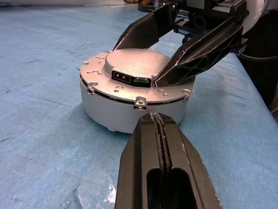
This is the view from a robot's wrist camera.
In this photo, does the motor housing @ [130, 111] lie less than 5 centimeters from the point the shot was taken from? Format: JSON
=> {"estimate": false}
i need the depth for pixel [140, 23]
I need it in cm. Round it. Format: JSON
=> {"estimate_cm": 15}
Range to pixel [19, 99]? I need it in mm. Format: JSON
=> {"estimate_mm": 141}
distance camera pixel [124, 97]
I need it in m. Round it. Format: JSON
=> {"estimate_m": 0.11}
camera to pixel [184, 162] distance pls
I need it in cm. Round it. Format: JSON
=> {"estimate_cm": 6}
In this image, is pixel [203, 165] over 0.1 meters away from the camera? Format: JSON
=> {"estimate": false}
